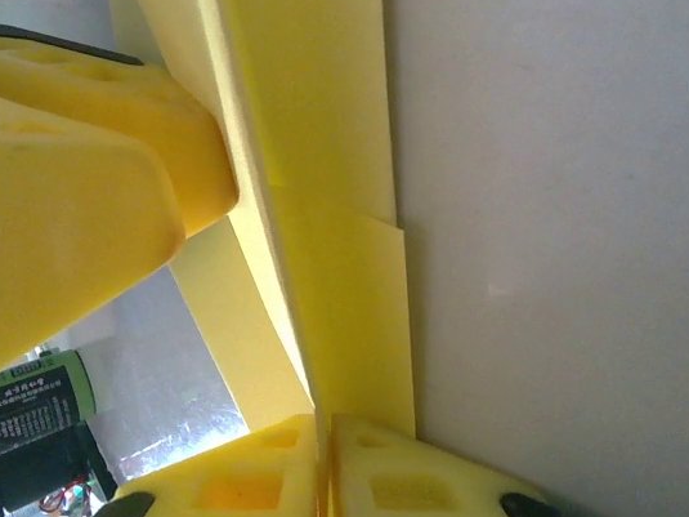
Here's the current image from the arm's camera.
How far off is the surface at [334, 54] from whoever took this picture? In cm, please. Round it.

7 centimetres

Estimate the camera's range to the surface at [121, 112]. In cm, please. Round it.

7 centimetres

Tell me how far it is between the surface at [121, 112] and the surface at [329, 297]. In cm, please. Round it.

4 centimetres

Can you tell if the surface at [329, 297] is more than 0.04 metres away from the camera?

yes

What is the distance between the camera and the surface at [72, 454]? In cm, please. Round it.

40 centimetres

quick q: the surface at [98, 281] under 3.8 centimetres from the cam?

no

